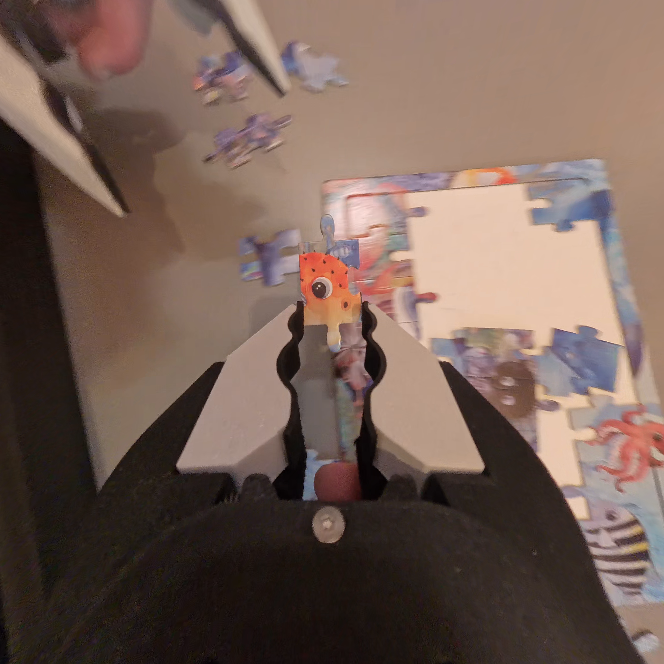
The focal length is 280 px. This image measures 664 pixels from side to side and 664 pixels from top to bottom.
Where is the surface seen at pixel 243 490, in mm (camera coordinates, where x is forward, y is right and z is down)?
(58, -19, 33)

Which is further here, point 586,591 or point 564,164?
point 564,164

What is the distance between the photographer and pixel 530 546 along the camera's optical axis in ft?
0.17

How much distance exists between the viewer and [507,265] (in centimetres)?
20.6

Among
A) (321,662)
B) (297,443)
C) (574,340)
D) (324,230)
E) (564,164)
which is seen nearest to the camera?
(321,662)

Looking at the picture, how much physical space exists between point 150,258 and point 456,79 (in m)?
0.29

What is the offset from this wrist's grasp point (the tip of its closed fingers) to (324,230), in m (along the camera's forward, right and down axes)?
(0.005, -0.005, -0.042)

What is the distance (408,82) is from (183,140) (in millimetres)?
192

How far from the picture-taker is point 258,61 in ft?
0.42

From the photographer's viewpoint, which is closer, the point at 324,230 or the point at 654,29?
the point at 324,230

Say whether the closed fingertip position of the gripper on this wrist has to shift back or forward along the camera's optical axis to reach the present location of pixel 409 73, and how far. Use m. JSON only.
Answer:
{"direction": "forward", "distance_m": 0.080}

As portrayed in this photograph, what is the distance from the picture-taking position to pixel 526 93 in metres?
0.23

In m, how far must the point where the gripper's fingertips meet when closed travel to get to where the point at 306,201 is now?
0.11

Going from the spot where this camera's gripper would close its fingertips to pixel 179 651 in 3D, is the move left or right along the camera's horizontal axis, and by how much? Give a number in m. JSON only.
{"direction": "left", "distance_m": 0.021}

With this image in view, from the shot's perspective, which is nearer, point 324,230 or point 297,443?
point 297,443

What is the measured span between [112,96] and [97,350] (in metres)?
0.21

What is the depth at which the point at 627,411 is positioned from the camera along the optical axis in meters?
0.19

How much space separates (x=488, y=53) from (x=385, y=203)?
0.536ft

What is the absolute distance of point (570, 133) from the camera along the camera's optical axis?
0.727 ft

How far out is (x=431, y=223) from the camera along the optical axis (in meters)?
0.21

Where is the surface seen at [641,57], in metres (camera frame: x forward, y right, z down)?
(0.230, 0.255, -0.227)

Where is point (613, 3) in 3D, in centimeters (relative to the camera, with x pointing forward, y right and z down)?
(23.9, 24.1, -28.1)

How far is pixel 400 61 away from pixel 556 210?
0.18 m

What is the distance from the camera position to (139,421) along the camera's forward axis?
195 millimetres

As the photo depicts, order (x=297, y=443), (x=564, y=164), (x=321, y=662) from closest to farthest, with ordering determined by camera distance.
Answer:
(x=321, y=662)
(x=297, y=443)
(x=564, y=164)

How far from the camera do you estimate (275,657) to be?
36 mm

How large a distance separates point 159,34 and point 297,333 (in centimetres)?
31.8
